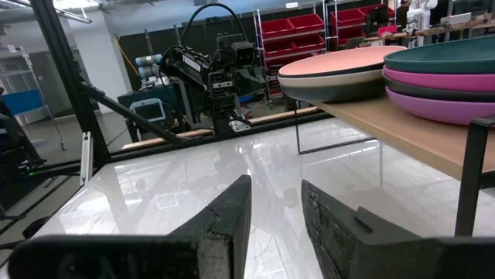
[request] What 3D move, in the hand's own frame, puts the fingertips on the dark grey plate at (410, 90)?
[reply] 131 mm to the right; 20 mm up; 123 mm forward.
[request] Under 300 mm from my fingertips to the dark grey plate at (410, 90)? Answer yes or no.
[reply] Yes.
